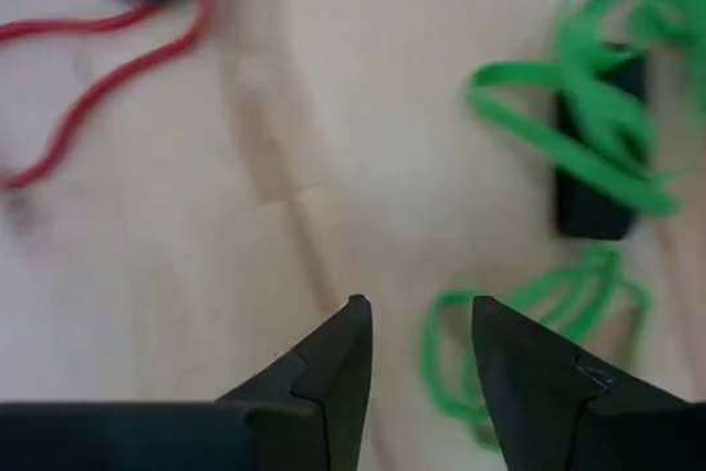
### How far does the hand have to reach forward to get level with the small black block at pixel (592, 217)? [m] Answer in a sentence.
The forward offset of the small black block at pixel (592, 217) from the gripper's fingertips along the approach axis is 0.016 m.

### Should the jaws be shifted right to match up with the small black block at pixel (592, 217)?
Yes

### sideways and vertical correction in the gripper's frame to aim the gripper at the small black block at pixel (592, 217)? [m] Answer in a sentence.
In the tool frame, pointing the fingers straight at the small black block at pixel (592, 217) calls for a shift of 0.048 m right and 0.021 m up.

